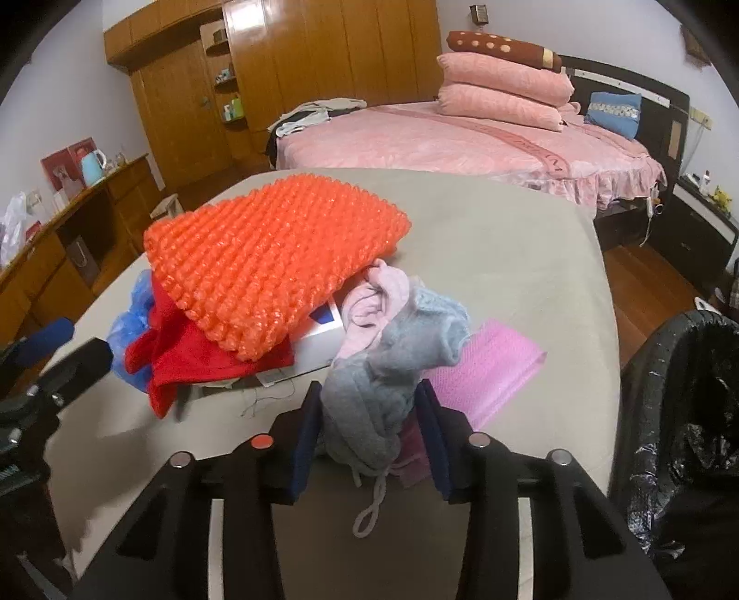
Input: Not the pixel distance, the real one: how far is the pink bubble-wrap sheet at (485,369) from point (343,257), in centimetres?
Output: 8.7 cm
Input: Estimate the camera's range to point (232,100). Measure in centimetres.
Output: 209.8 cm
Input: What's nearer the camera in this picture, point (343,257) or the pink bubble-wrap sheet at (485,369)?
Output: The pink bubble-wrap sheet at (485,369)
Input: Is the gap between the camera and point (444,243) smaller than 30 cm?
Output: Yes
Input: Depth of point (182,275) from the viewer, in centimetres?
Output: 9.9 cm
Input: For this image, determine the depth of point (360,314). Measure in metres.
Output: 0.153 m
